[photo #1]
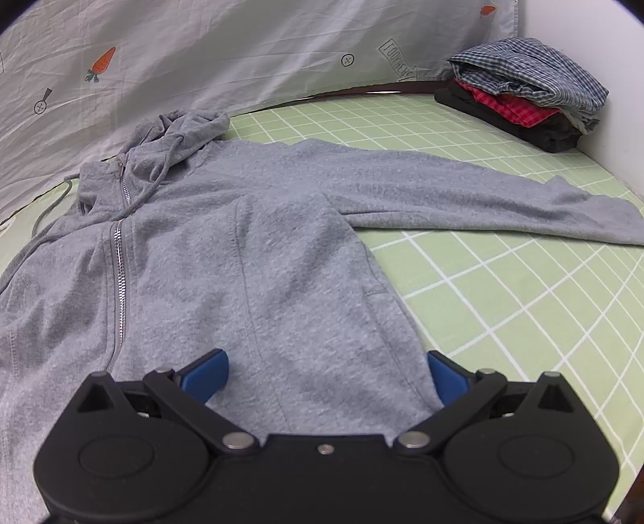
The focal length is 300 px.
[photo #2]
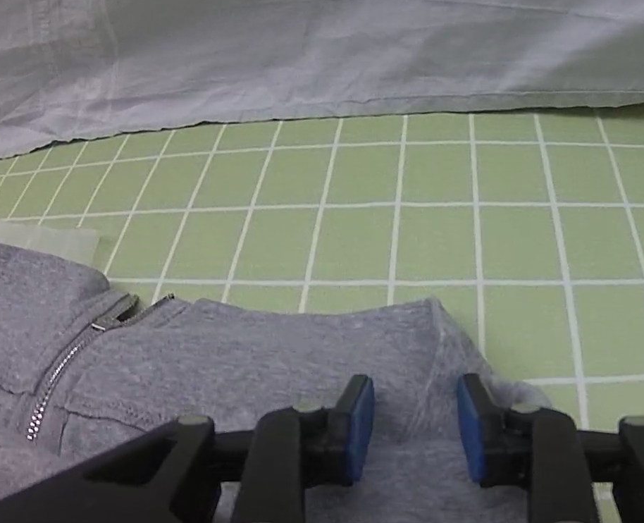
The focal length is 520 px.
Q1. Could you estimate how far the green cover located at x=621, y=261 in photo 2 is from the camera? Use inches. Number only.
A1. 8.3

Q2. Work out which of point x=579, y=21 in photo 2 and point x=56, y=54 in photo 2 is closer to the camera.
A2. point x=579, y=21 in photo 2

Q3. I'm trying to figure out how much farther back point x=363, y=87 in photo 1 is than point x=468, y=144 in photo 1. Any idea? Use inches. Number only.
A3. 6.4

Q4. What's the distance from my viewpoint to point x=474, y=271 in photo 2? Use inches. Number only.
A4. 8.9

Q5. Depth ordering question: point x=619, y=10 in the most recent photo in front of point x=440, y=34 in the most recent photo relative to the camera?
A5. yep

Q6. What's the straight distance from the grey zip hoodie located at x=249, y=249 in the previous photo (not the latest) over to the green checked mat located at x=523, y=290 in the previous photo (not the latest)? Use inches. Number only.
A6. 7.8

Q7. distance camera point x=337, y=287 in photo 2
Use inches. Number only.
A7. 9.3

